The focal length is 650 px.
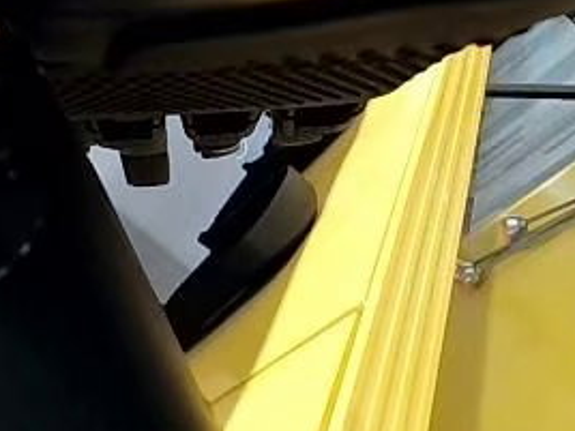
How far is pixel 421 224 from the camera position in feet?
1.446

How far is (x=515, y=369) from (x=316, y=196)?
1.118 ft

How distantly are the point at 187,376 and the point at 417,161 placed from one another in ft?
1.427

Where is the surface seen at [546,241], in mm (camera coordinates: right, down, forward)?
(318, 36, 912)

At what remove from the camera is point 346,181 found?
0.581m

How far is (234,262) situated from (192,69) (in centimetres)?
47.4

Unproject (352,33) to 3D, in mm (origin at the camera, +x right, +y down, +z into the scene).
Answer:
(5, -16, 62)

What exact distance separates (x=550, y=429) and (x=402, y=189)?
0.349 meters

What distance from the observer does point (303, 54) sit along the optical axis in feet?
0.214

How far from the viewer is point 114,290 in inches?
2.29

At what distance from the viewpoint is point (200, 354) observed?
53.3 centimetres

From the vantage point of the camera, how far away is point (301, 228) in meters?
0.550

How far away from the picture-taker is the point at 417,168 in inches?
18.86

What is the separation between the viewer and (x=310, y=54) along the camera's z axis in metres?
0.065

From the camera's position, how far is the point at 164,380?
6.2 centimetres

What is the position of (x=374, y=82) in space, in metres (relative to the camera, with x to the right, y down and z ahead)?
(0.009, -0.014, 0.074)
